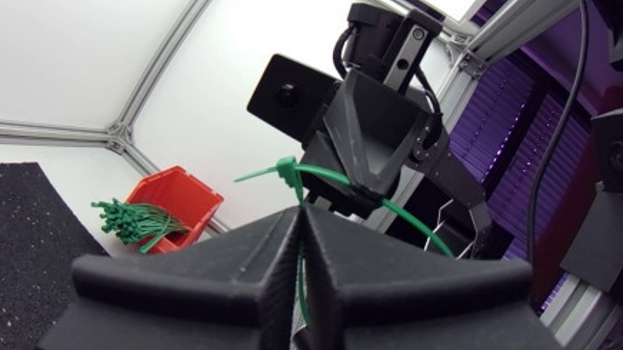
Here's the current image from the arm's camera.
[INFO] measured depth of the spot at (526, 9): 40.5cm.
[INFO] measured depth of the red box near (179, 192): 72.7cm.
[INFO] depth to the spot at (77, 60): 57.8cm.
[INFO] estimated depth of the spot at (419, 49): 16.2cm.
[INFO] distance camera to the spot at (39, 57): 46.9cm.
[INFO] additional distance the spot at (470, 146) beyond the spot at (295, 39): 162.4cm.
[INFO] the spot at (293, 66) depth: 19.5cm.
